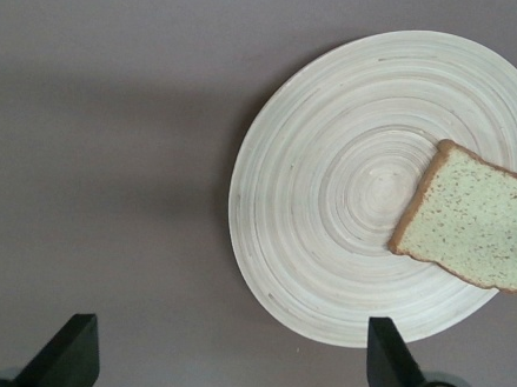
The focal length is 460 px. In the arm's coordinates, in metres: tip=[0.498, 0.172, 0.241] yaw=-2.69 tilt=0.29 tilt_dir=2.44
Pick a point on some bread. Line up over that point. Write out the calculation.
Bread: at (478, 219)
Spot straight below the gripper: (216, 128)
Offset right in the image ≈ 0.229 m
Offset up in the image ≈ -0.087 m
Image right, in the arm's axes = (cos(yaw), sin(yaw)) = (cos(-2.69), sin(-2.69)) = (-0.900, -0.436)
Image up, in the arm's axes = (-sin(yaw), cos(yaw)) = (0.436, -0.900)
Move = offset right * image right + offset up * image up = 0.229 * (-0.900, -0.436) + (-0.087) * (0.436, -0.900) = (-0.244, -0.022) m
Target = tip + move = (0.498, 0.172) + (-0.244, -0.022) = (0.254, 0.150) m
Length of the move = sqrt((-0.244)^2 + (-0.022)^2) = 0.245 m
Lined up before the move (within 0.02 m)? 0.245 >= 0.02, so no
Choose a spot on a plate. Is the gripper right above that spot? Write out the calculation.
Plate: at (337, 151)
Spot straight below the gripper: (216, 128)
Offset right in the image ≈ 0.104 m
Offset up in the image ≈ -0.023 m
Image right, in the arm's axes = (cos(yaw), sin(yaw)) = (cos(-2.69), sin(-2.69)) = (-0.900, -0.436)
Image up, in the arm's axes = (-sin(yaw), cos(yaw)) = (0.436, -0.900)
Move = offset right * image right + offset up * image up = 0.104 * (-0.900, -0.436) + (-0.023) * (0.436, -0.900) = (-0.104, -0.025) m
Target = tip + move = (0.498, 0.172) + (-0.104, -0.025) = (0.394, 0.147) m
Length of the move = sqrt((-0.104)^2 + (-0.025)^2) = 0.107 m
Lined up (within 0.02 m)? 0.107 >= 0.02, so no
